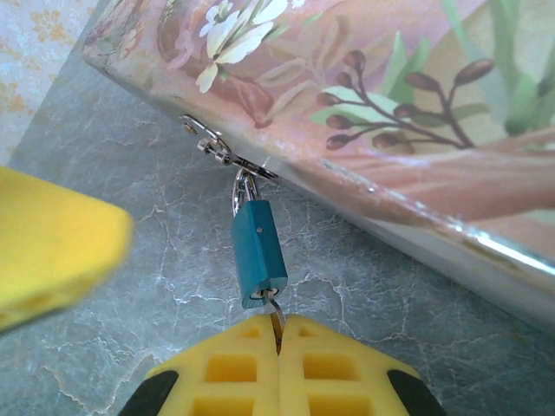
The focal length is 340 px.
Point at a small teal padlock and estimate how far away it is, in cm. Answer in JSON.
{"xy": [258, 257], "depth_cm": 8.9}
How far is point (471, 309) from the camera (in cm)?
10.8
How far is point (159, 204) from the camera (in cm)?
23.4
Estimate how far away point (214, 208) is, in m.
0.20
